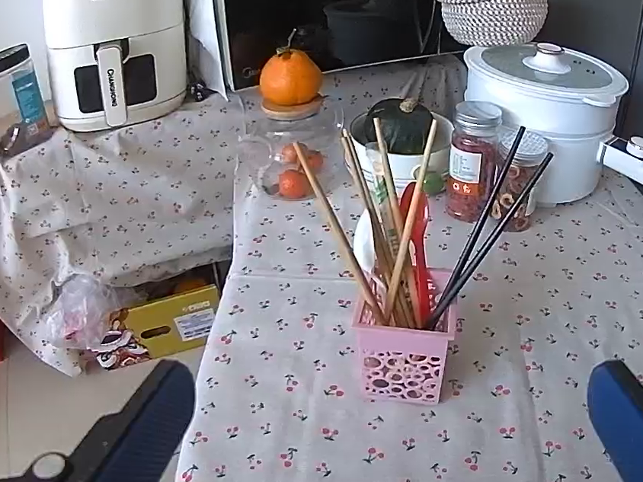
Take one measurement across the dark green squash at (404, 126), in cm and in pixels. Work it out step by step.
Actual size ≈ 8.4 cm
Edges: (368, 113), (426, 135)
Size in the image = sqrt((426 - 368)^2 + (135 - 113)^2) = 62 px
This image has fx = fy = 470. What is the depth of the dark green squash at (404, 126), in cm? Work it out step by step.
Depth = focal length * actual size / size in the image = 470 * 8.4 / 62 = 63.7 cm
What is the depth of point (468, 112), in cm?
53.3
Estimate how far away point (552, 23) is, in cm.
82.8
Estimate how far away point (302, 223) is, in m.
0.590
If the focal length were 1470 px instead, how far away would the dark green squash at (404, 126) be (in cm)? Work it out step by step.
Depth = focal length * actual size / size in the image = 1470 * 8.4 / 62 = 199.2 cm
